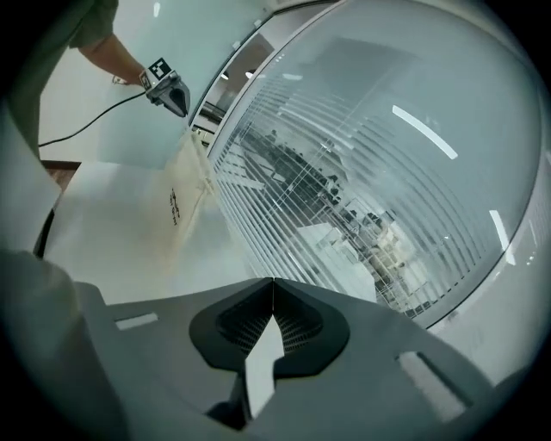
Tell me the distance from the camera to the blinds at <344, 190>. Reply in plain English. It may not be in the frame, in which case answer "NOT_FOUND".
Estimated at 0.294 metres.

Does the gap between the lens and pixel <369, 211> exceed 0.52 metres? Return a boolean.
false

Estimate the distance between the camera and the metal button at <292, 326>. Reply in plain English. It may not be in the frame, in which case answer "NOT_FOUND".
NOT_FOUND

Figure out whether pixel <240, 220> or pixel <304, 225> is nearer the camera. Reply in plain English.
It's pixel <304, 225>.

